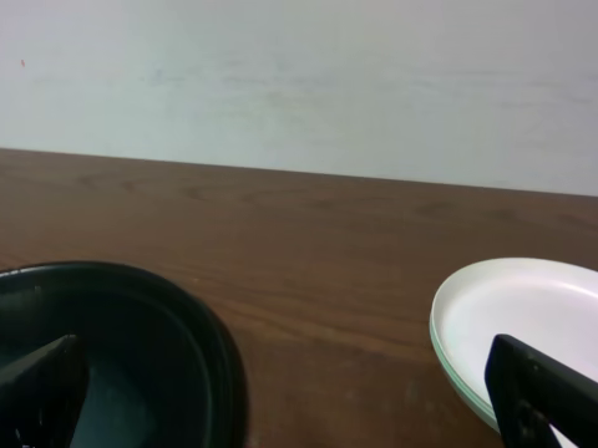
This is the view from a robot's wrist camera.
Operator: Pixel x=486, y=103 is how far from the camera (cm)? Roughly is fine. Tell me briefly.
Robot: Around 52 cm.
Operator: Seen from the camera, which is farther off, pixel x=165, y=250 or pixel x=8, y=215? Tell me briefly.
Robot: Probably pixel x=8, y=215.
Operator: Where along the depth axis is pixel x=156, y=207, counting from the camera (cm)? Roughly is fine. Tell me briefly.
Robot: It's about 54 cm away.
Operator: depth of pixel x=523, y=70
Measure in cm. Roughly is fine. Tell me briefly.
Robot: 49 cm or so.
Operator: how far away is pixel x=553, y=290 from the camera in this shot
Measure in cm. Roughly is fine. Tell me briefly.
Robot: Pixel x=553, y=290 sits about 35 cm away.
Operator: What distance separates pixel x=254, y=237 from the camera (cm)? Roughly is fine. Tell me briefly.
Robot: It's roughly 47 cm from the lens.
